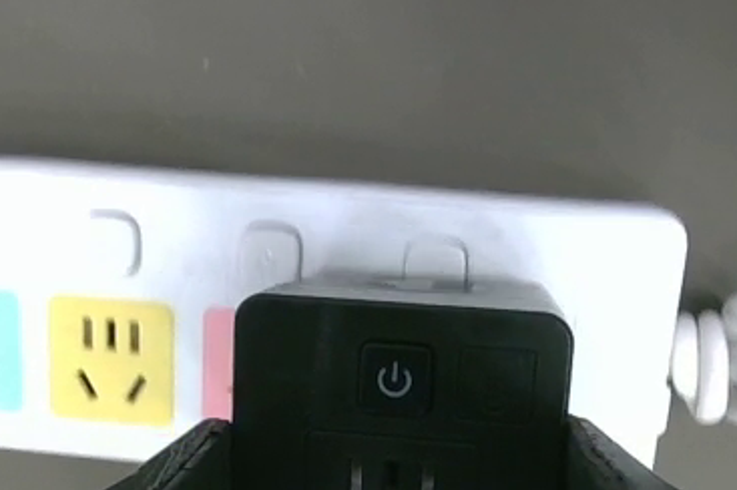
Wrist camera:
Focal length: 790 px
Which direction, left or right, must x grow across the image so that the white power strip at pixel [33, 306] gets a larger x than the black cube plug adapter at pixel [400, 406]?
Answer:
left
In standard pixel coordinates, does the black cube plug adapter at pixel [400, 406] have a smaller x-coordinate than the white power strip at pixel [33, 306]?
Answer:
no
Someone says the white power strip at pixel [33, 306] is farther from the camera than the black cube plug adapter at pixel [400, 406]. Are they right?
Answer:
yes
